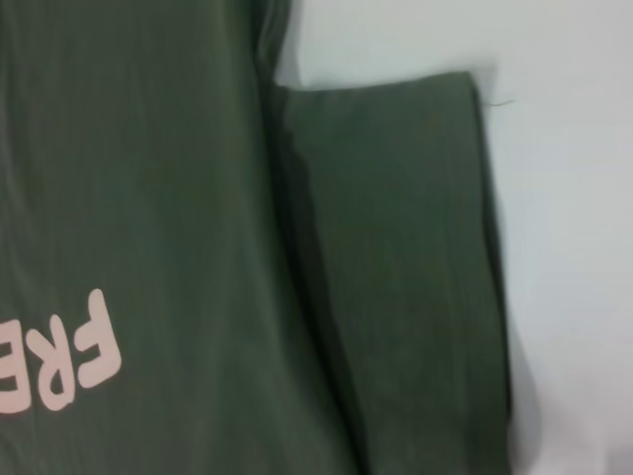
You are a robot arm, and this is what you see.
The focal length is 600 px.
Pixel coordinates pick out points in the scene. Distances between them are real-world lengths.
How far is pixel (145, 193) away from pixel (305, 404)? ~5.4 inches
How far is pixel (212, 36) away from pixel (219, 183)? ~2.8 inches
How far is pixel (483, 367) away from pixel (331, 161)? ~3.9 inches
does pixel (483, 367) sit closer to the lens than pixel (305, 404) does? yes
